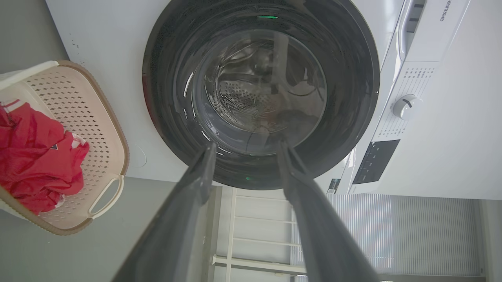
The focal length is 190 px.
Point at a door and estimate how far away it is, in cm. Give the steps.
Position in the image: (352, 97)
Edge pixels: (144, 95), (377, 95)
Size in the image = 377 − 144 = 233 px
Physical size ≈ 49.0 cm
Distance = focal length × physical size ÷ size in the image = 190 × 49.0 ÷ 233 = 40.0 cm
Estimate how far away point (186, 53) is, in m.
0.389
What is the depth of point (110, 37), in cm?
40.9
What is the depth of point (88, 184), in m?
0.452
